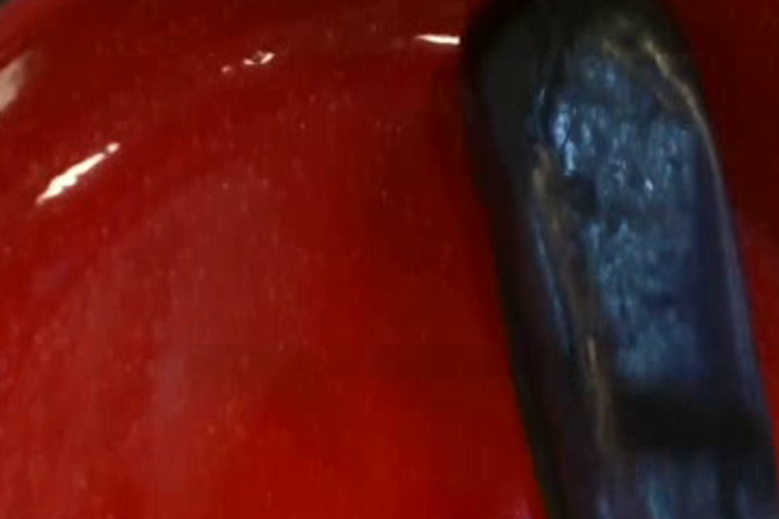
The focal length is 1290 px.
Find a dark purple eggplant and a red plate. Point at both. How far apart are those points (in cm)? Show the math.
Dark purple eggplant: pixel (632, 334), depth ~ 22.6 cm
Red plate: pixel (139, 400), depth ~ 24.9 cm
Offset across the image ~ 9.2 cm
Depth offset = 24.9 - 22.6 = 2.3 cm
Total distance = sqrt(offset across the image**2 + depth offset**2) = sqrt(9.2**2 + 2.3**2) = 9.5 cm
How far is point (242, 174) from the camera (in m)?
0.252
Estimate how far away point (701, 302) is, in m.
0.227
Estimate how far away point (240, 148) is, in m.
0.253
